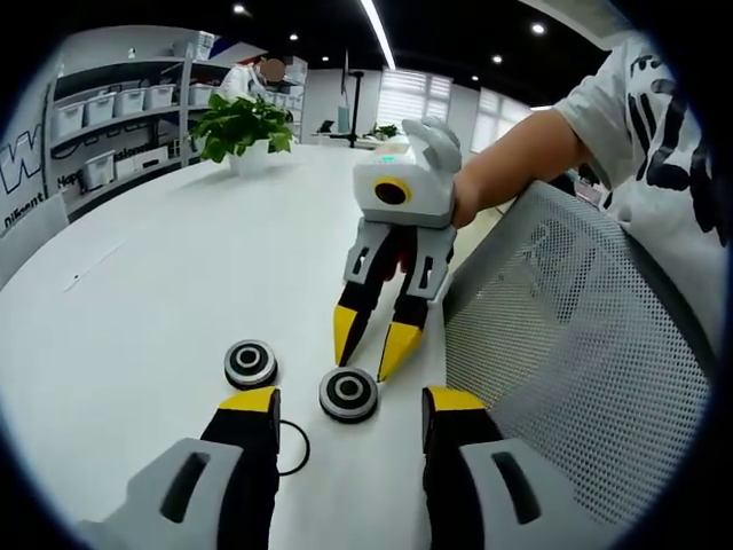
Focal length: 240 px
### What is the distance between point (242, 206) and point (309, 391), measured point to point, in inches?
roughly 17.3 in

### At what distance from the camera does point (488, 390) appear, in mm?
roughly 184 mm

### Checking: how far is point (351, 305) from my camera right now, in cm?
roughly 19.6 cm

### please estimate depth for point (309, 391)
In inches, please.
roughly 6.8 in

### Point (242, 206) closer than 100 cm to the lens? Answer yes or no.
yes

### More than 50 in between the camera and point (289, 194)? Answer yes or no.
no

